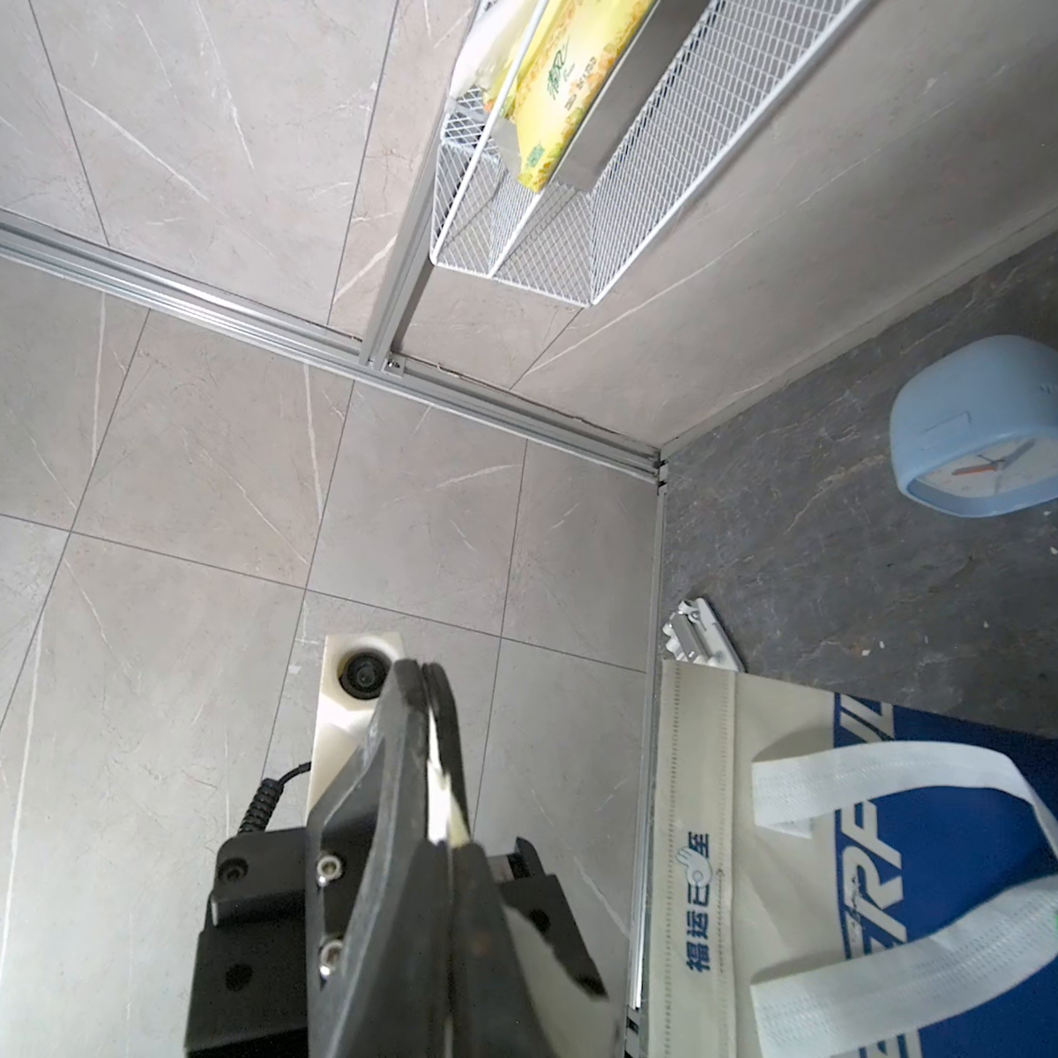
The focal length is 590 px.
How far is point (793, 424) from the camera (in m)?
0.608
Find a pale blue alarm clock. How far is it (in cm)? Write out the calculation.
Pixel: (1003, 438)
Edges: (969, 344), (1022, 508)
Span in the image = √((1022 − 969)² + (508 − 344)²) = 172 px
Actual span ≈ 10.5 cm
Depth = focal length × actual span ÷ span in the image = 590 × 10.5 ÷ 172 = 36.0 cm
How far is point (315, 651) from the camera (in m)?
0.680
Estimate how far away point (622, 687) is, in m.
0.793
